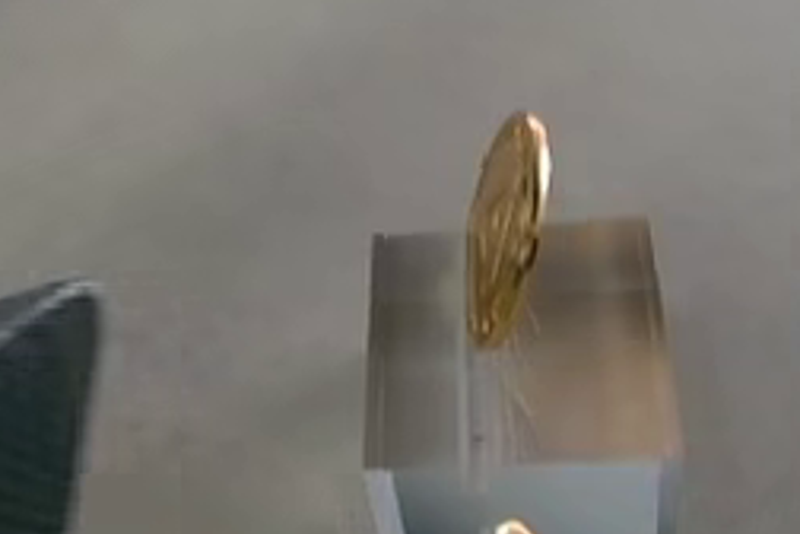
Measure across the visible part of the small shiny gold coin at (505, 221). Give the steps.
Real size ~ 2.3 cm
Opposite edges: (482, 348), (525, 113)
Size in the image = sqrt((525 - 482)**2 + (348 - 113)**2) = 239 px
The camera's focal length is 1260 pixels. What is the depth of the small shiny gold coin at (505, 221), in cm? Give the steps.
Depth = focal length * real size / size in the image = 1260 * 2.3 / 239 = 12.1 cm
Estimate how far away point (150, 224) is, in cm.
16.2
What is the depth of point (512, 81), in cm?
17.2
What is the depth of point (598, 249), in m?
0.126
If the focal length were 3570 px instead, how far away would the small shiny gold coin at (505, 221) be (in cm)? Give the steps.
Depth = focal length * real size / size in the image = 3570 * 2.3 / 239 = 34.4 cm
